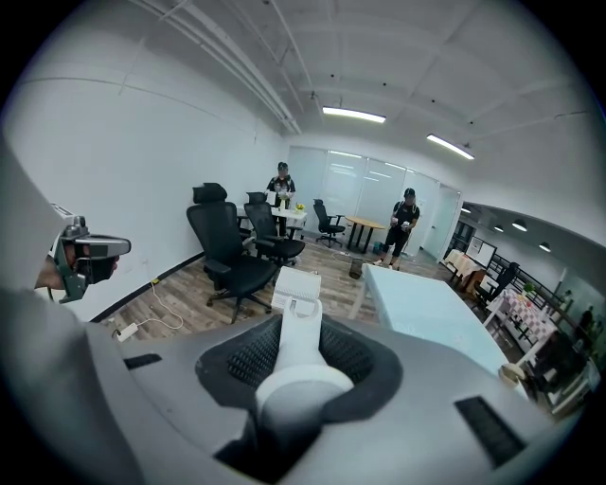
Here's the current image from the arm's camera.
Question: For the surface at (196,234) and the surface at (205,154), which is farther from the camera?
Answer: surface at (205,154)

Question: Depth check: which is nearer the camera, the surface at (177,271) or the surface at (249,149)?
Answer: surface at (177,271)

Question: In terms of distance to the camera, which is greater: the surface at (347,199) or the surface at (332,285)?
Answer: surface at (347,199)

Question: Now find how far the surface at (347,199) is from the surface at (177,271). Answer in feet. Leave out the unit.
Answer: 12.6

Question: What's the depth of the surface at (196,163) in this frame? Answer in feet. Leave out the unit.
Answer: 4.8

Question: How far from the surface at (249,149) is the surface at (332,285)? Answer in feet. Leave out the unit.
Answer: 9.3

